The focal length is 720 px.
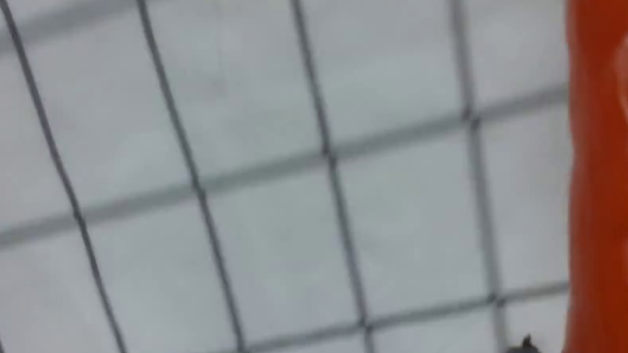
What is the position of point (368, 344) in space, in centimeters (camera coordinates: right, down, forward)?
(1.7, 5.3, 22.5)

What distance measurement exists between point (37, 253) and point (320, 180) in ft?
0.330

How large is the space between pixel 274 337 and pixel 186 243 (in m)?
0.041

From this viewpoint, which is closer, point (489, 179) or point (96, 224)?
point (489, 179)

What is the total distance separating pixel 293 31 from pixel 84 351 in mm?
132

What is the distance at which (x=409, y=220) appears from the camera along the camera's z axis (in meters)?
0.211

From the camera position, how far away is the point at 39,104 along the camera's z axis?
0.232 meters

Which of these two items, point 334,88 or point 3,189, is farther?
point 3,189

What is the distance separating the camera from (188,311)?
0.239m

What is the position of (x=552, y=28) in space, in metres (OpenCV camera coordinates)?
(0.064, -0.040, 0.192)

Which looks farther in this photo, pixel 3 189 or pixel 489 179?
pixel 3 189

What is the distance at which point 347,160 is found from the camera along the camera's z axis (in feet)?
0.690

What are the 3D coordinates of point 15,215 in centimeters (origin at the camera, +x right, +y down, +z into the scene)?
(-9.6, 1.3, 24.5)

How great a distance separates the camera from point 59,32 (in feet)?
0.734

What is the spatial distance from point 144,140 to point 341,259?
0.229 ft

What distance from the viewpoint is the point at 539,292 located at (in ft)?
0.685

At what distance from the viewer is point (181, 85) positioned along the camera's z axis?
219 mm

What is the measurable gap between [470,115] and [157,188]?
0.099 metres

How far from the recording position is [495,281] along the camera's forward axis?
8.30 inches

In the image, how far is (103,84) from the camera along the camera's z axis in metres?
0.225
